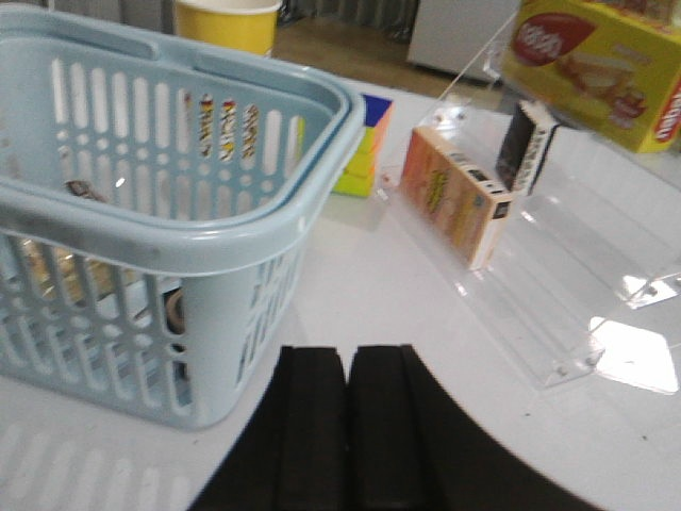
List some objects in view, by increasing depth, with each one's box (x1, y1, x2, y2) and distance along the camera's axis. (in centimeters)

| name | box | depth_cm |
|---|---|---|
| colorful yellow box | [503, 0, 681, 152] | 44.8 |
| light blue plastic basket | [0, 5, 364, 429] | 47.2 |
| yellow and red food box | [333, 95, 393, 197] | 60.3 |

